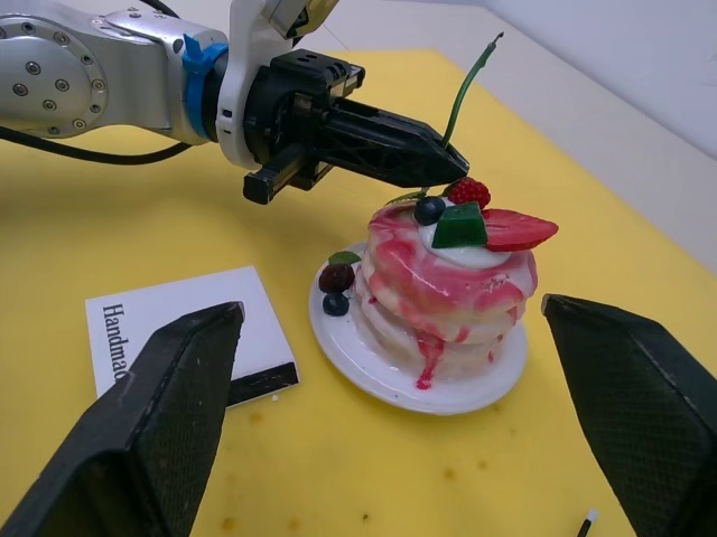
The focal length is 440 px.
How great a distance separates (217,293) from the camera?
0.229 meters

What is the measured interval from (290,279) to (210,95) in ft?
0.349

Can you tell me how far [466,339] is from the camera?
0.190 m

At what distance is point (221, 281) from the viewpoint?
234mm

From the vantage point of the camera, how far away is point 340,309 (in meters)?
0.224

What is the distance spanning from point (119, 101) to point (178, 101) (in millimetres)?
30

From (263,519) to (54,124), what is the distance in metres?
0.209

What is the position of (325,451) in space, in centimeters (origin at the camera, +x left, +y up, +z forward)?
(1.6, -8.1, 19.6)

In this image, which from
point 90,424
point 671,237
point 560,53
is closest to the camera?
point 90,424

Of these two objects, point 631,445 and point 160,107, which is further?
point 160,107

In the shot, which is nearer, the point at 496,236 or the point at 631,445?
the point at 631,445

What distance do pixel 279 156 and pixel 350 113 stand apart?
0.131ft

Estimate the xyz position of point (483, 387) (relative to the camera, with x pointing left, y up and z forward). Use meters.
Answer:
(-0.060, -0.057, 0.214)

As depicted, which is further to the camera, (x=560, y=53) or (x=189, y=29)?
(x=560, y=53)

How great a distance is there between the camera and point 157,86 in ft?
0.717

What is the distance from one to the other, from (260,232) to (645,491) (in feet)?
0.784

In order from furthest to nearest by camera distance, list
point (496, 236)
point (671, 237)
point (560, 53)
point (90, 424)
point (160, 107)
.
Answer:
point (560, 53) > point (671, 237) > point (160, 107) > point (496, 236) > point (90, 424)

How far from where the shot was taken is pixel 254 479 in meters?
0.181

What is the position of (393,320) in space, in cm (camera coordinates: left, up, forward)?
(-1.5, -2.3, 20.2)

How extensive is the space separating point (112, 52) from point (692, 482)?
0.834 ft

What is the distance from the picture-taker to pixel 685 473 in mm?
61

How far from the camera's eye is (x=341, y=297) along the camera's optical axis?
227mm

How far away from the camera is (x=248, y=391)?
20.0cm
